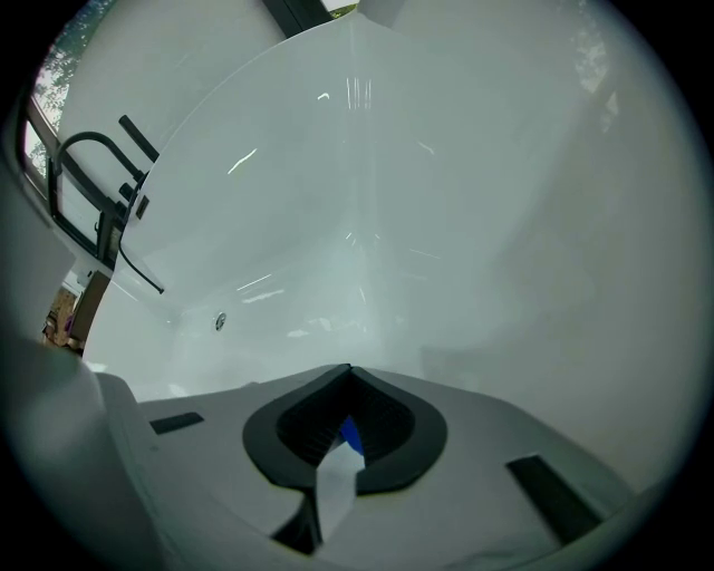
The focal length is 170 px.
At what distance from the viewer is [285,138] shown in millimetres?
242

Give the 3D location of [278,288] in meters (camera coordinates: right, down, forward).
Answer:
(-0.220, 0.003, 0.455)

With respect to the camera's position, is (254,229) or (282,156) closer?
(282,156)

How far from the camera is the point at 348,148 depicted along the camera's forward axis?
0.266m

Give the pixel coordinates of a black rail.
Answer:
(96, 191)

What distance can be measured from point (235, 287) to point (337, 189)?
45.0cm

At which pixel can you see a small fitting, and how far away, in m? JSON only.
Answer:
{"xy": [220, 322], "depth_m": 0.497}

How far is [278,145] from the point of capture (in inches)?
9.83

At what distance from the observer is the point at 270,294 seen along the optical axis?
458mm

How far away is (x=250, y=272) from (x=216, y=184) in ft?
0.887

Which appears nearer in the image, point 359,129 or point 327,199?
point 359,129

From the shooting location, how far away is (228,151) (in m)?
0.234

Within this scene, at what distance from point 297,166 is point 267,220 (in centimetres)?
15.1

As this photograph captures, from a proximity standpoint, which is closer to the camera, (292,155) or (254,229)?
(292,155)

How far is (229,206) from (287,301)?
284 mm

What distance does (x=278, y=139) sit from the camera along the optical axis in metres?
0.242

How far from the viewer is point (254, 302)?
46.7cm

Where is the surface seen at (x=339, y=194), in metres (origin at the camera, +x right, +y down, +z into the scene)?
(-0.035, -0.203, 0.341)

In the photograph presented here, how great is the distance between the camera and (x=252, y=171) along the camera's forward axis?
0.278 m
